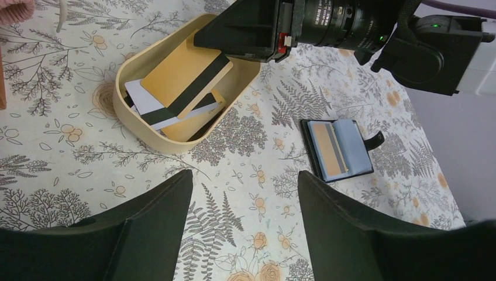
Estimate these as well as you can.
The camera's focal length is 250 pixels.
In standard image coordinates, is the x value of the card holder at x=374, y=141 less than half the image width?
no
Measuring sideways from the beige oval dish at x=140, y=64, which edge of the frame, right or left, could a ruler reach only in the longest distance?
right
Which direction of camera yaw, left or right, would bring the beige oval dish at x=140, y=64 closer to the middle of the image?
left
